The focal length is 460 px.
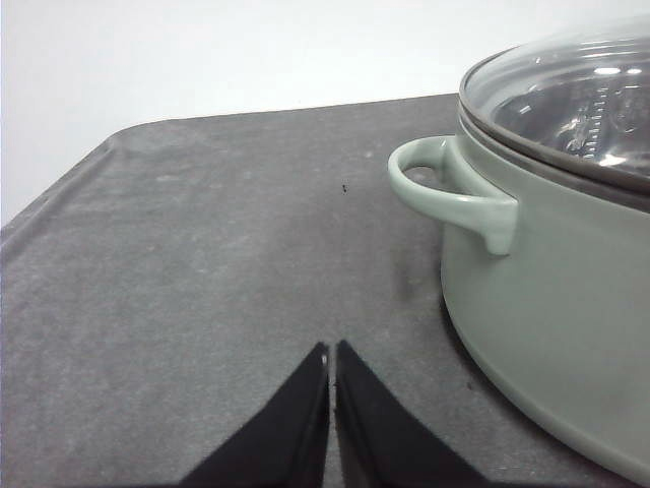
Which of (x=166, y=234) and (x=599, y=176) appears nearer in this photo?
(x=599, y=176)

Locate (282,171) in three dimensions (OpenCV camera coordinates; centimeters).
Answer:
(-6.4, -8.3, 53.2)

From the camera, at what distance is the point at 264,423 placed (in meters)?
0.085

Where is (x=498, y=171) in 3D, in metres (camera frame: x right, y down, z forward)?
(0.062, -0.028, 0.180)

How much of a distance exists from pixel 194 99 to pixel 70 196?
0.874 ft

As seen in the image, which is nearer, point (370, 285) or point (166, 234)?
point (370, 285)

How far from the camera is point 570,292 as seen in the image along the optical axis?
168 millimetres

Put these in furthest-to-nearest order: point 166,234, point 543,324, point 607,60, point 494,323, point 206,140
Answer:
point 206,140 > point 166,234 > point 607,60 > point 494,323 > point 543,324

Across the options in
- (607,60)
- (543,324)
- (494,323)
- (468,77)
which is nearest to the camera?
(543,324)

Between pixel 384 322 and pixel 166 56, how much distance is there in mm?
575

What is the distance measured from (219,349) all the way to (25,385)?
0.397 feet

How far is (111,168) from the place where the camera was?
1.965 feet

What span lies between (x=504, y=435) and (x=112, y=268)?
0.327 meters

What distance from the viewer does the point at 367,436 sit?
8.1cm

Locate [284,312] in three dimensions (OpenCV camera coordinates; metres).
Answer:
(-0.038, 0.049, 0.325)

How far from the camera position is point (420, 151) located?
0.756 feet

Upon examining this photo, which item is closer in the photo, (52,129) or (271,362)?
(271,362)

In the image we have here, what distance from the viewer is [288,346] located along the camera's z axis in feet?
0.975

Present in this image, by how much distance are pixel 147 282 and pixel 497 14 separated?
1.919 feet

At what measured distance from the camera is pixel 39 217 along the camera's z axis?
48.5 centimetres

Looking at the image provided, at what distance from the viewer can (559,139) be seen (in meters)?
0.292

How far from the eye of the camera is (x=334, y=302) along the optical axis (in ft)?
1.078

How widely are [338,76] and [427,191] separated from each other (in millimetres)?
564
